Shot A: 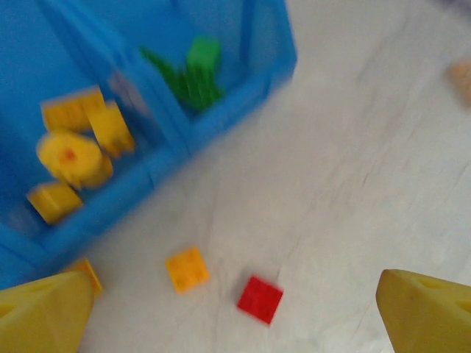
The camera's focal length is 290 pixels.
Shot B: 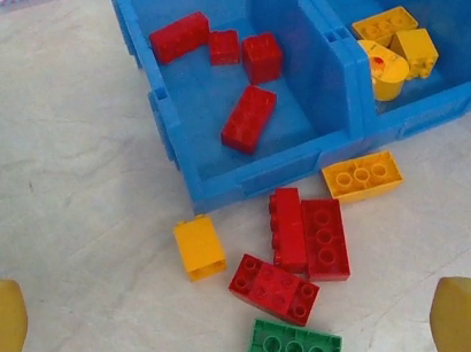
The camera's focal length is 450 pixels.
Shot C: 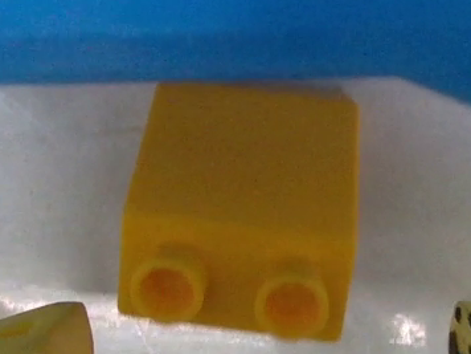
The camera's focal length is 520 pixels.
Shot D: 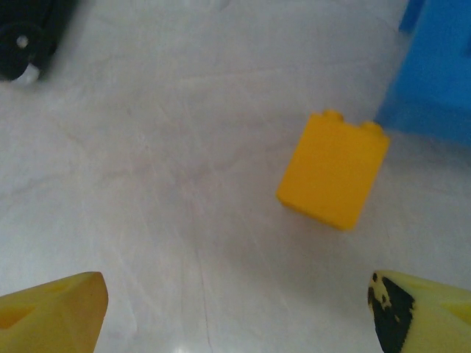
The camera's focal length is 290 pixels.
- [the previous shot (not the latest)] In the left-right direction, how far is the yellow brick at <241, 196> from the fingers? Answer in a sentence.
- The left-right offset of the yellow brick at <241, 196> with respect to the end effector is 0.4 centimetres left.
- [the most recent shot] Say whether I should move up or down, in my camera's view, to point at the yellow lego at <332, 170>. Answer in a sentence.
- In my own camera frame, to point at the yellow lego at <332, 170> I have to go up.
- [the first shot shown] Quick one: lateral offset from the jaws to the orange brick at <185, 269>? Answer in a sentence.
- Measured sideways from the fingers, the position of the orange brick at <185, 269> is 4.1 centimetres left.
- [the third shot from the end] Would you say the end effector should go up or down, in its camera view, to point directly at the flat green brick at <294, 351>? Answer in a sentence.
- For the jaws to point directly at the flat green brick at <294, 351>, the camera frame direction is down.
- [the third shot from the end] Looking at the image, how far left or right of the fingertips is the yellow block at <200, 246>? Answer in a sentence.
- In the left-right direction, the yellow block at <200, 246> is displaced from the claw by 1.8 centimetres left.
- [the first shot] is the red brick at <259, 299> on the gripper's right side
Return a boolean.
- true
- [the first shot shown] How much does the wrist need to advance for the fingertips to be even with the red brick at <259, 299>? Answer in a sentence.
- Looking down the gripper's axis, the fingertips are behind the red brick at <259, 299> by 10.8 centimetres.
